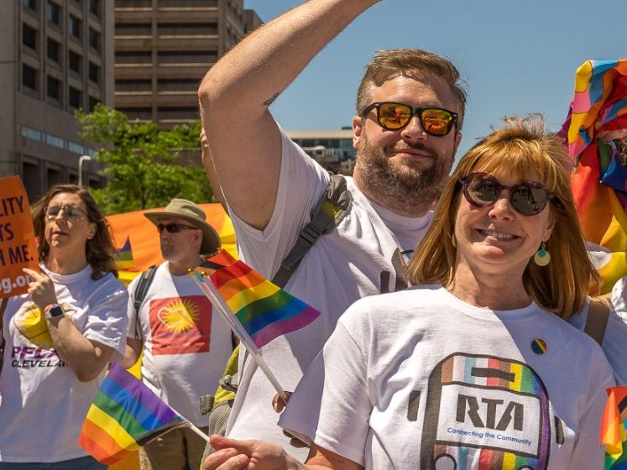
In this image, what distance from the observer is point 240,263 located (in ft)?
10.4

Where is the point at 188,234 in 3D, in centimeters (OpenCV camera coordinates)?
(-60, 0, 653)

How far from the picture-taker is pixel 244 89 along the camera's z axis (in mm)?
2895

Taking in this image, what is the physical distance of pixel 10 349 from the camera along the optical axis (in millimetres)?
6304

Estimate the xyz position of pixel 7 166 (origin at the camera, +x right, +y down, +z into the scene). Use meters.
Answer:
(-15.00, -3.46, 67.58)

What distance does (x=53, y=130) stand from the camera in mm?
75347

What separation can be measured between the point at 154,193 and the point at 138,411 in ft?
141

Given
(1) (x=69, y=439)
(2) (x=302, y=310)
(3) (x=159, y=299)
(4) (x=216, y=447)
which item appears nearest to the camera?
(4) (x=216, y=447)

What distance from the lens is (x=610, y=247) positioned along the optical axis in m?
4.09

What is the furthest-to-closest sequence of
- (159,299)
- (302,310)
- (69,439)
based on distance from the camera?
(159,299)
(69,439)
(302,310)

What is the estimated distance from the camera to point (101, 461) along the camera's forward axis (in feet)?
18.2

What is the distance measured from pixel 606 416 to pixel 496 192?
54 cm

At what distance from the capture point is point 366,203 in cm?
339

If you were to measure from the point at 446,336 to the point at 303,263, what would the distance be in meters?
0.61

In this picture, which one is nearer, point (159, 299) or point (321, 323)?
point (321, 323)

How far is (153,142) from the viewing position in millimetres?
50562

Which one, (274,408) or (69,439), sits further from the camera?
(69,439)

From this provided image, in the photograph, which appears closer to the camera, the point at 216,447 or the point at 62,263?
the point at 216,447

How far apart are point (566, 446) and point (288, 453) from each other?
58 cm

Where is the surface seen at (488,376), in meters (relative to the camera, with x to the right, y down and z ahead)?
(0.37, 0.30, 2.73)

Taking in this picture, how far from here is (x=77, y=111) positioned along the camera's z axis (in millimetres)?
66023

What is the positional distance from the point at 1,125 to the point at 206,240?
205 ft

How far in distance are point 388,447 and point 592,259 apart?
128 cm
